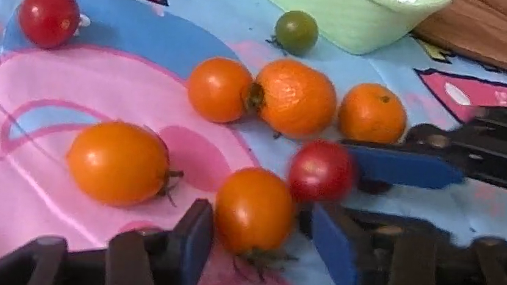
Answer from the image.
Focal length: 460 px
> Which would a lidar pulse from the camera bounce back from sooner: the oval orange tomato near <119, 163> or the smaller mandarin near <372, 113>?
the oval orange tomato
> Which side of the photo is the oval orange tomato near <119, 163> not on, left or right?
right
> From the camera's view, which side of the oval orange tomato near <119, 163> faces away from the smaller mandarin near <372, 113>, left or right, so a sideways reach there won't hit the smaller mandarin near <372, 113>?
left
> To make the round orange tomato near <219, 90>'s bounding box enclose the smaller mandarin near <372, 113> as well, do you extend it on the left or right side?
right
> Tearing strips off a print of this image starting at its top, which of the oval orange tomato near <119, 163> or the round orange tomato near <219, 90> is torn away first?
the round orange tomato
> To keep the large mandarin near <299, 97> from colliding with the round orange tomato near <219, 90>, which sideways direction in the image should it not be moved, right or left?
left
